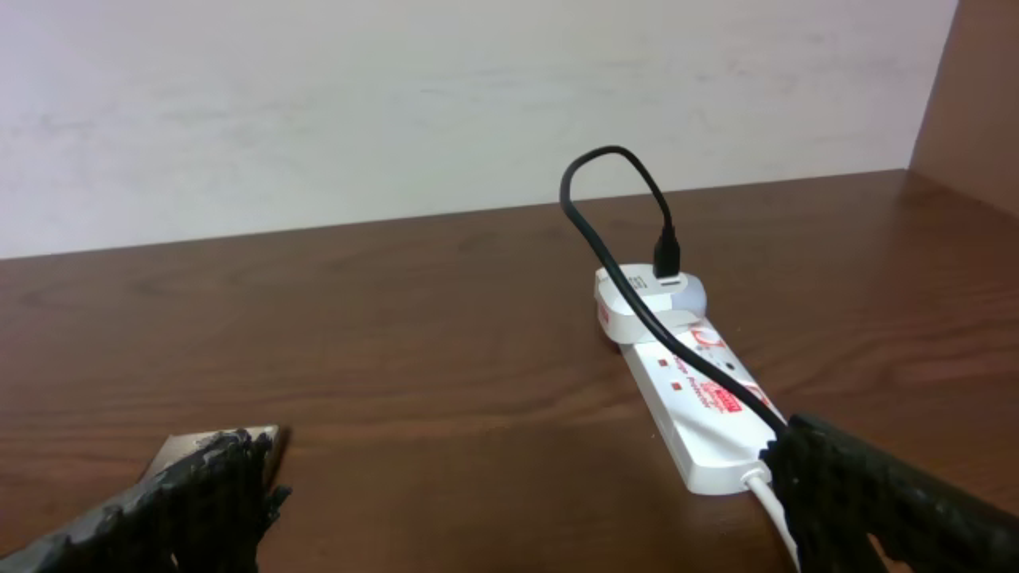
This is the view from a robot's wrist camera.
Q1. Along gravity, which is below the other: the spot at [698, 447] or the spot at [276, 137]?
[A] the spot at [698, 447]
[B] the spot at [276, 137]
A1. [A] the spot at [698, 447]

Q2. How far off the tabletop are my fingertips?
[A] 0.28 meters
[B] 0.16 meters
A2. [B] 0.16 meters

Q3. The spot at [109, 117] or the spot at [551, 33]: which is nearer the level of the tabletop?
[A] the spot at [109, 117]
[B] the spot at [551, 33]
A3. [A] the spot at [109, 117]

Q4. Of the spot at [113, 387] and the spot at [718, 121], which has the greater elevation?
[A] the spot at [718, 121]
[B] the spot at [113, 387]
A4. [A] the spot at [718, 121]

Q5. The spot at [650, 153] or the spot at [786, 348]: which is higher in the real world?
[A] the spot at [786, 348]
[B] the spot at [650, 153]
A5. [B] the spot at [650, 153]

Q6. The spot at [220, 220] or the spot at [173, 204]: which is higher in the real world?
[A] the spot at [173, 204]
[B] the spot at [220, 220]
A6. [A] the spot at [173, 204]

